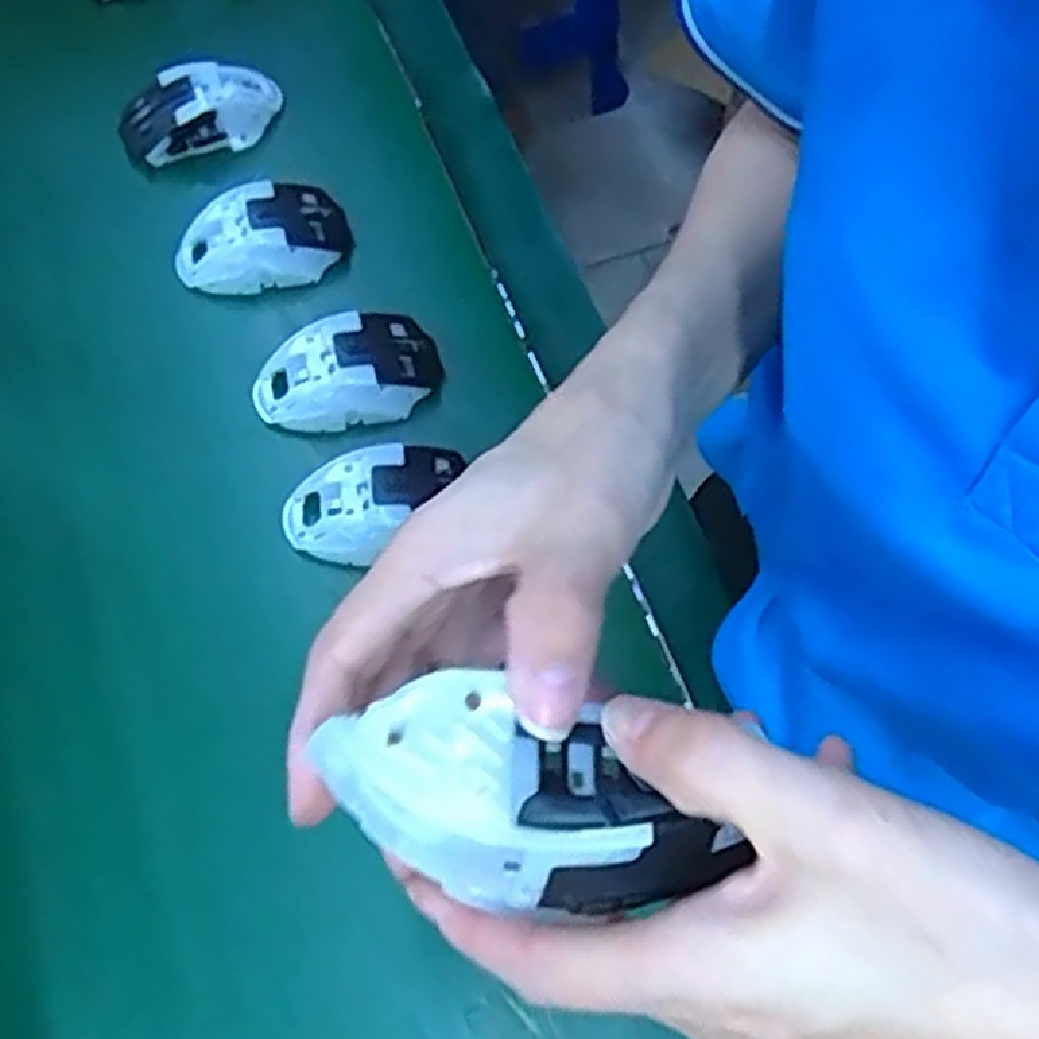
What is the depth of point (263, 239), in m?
0.632
